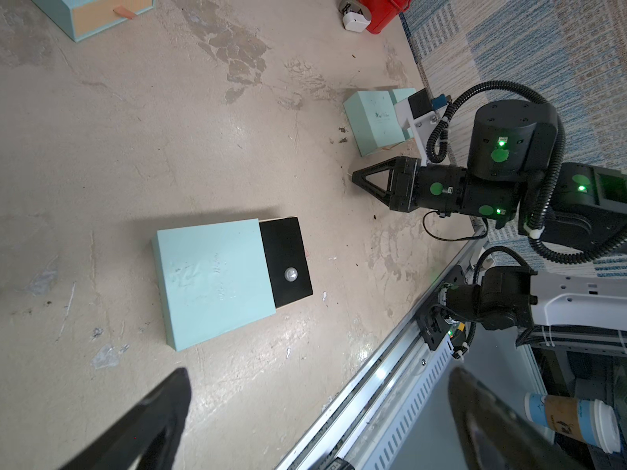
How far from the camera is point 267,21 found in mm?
354

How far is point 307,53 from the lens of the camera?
390 mm

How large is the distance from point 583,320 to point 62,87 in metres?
0.626

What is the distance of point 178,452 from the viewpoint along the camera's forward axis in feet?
0.743

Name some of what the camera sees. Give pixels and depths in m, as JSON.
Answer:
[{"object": "mint-green drawer-style jewelry box", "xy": [214, 281], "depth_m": 0.230}]

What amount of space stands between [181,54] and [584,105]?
0.683 metres

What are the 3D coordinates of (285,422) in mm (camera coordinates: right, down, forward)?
(-30, 185, 283)

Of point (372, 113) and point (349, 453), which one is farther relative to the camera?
point (372, 113)

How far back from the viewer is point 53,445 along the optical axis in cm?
18.7

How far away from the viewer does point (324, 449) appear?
0.306 meters

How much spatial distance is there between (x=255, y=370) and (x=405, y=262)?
0.959 feet

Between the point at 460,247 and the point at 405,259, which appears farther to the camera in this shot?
the point at 460,247

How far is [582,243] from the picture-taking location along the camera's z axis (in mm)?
264

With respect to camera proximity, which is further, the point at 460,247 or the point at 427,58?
the point at 427,58

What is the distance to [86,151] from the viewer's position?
0.723 ft

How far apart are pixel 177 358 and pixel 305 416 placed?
0.504ft

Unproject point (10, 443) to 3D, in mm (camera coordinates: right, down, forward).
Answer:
(-193, 126, 177)

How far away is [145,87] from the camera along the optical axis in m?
0.253
